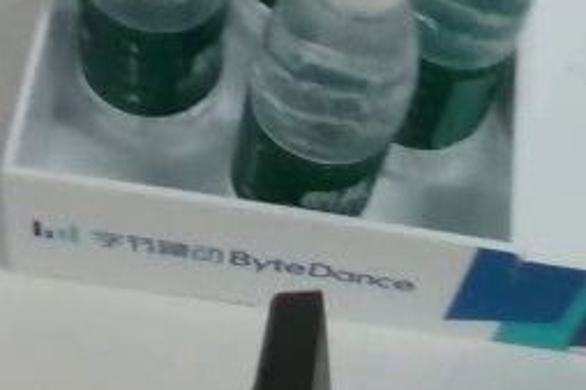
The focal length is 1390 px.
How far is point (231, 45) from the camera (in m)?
0.65
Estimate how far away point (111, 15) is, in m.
0.53
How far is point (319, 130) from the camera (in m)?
0.50
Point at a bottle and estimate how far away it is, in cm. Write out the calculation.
Position in the image: (335, 68)
Edge pixels: (264, 42), (413, 74)
Span in pixels = √((413 − 264)² + (74 − 42)²) = 152 px
Actual span ≈ 5.3 cm
Distance = focal length × actual span ÷ span in pixels = 1390 × 5.3 ÷ 152 = 48.5 cm
